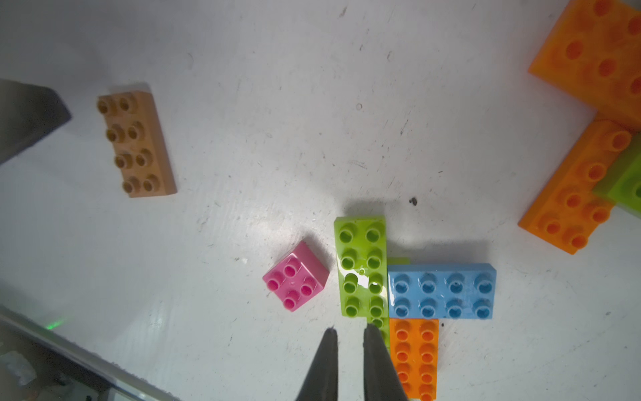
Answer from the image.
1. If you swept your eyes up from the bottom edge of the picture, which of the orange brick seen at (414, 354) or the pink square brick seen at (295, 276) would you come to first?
the orange brick
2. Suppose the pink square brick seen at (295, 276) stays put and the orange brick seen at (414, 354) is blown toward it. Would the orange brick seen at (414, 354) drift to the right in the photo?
no
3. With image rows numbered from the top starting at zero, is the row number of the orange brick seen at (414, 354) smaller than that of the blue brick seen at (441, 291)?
no
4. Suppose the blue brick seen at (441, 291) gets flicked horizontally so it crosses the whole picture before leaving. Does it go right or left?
left
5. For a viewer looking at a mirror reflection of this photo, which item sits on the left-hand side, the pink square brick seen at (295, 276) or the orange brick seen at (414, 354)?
the orange brick
